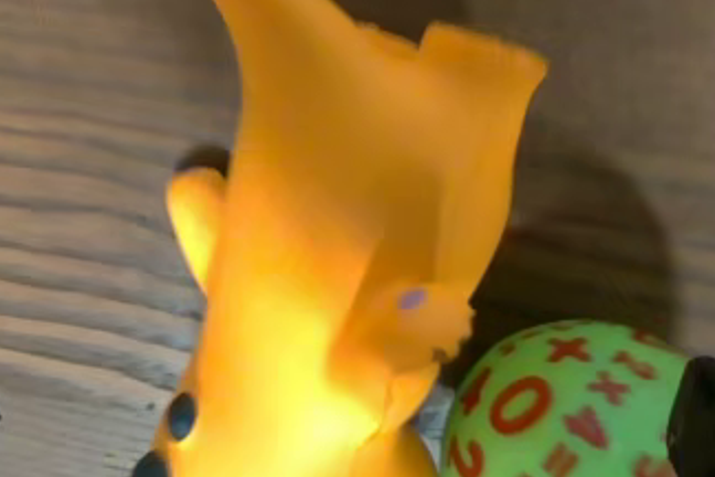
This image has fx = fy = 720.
In the direction the gripper is pointing, would moving 2 cm take the fingertips beyond the orange toy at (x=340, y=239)?

No.

Which direction in the image, down or up, should the green ball be moved toward the orange toy?

Up.

So in this shot, is the orange toy right or left of the green ball?

Left.

